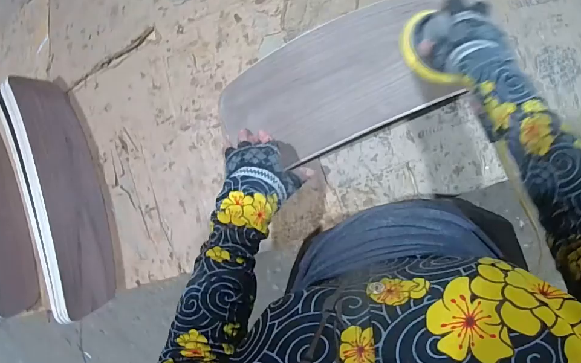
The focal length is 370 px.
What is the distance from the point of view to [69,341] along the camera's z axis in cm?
177.3

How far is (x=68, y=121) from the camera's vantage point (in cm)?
67.9

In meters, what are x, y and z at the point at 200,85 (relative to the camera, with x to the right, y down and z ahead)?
(-0.168, -0.174, 0.654)

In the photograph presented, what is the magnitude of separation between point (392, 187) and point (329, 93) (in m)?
0.19

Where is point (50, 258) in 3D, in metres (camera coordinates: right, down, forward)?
(-0.439, 0.128, 0.557)

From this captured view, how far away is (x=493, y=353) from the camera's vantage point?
18.2cm

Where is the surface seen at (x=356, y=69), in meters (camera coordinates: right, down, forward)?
(0.092, -0.165, 0.524)

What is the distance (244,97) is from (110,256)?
43.8 cm

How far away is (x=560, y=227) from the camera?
0.29m

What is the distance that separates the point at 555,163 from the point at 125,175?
71.5 cm

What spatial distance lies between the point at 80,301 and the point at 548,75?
3.127 feet

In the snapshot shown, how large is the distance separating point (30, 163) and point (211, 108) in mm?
355

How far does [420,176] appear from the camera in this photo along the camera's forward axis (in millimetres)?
578

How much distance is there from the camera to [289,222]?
2.099 feet

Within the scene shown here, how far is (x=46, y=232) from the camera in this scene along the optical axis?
55.4cm

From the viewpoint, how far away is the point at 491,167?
0.56 m

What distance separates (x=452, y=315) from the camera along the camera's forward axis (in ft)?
0.72

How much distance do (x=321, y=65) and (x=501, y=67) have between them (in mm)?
271
